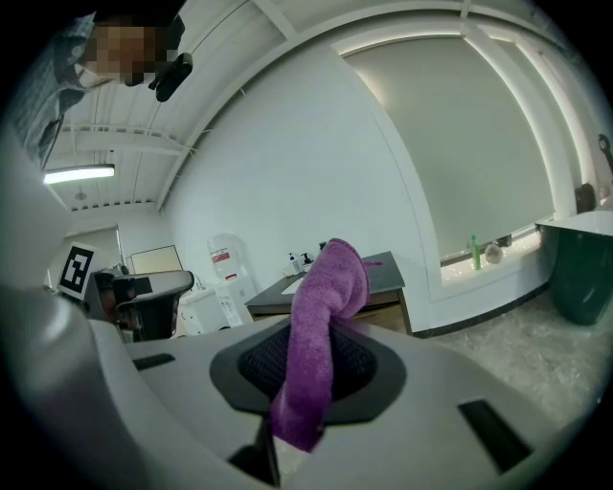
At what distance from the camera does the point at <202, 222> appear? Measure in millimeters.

About 1691mm.

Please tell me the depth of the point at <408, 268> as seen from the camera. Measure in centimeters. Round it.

About 84cm.

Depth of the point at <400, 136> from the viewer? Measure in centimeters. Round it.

About 71cm.

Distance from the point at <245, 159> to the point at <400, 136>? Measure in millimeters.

About 1314mm.

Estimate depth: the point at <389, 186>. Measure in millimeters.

About 807mm.

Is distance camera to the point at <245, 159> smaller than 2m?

Yep.

